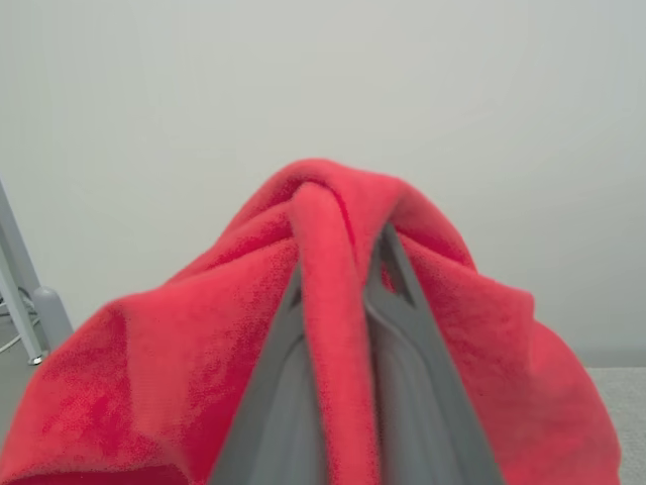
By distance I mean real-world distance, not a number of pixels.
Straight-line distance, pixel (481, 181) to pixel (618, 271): 22 cm.
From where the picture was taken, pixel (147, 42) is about 58 cm away.
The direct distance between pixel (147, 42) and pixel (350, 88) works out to 25 cm.
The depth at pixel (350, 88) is 56 cm.
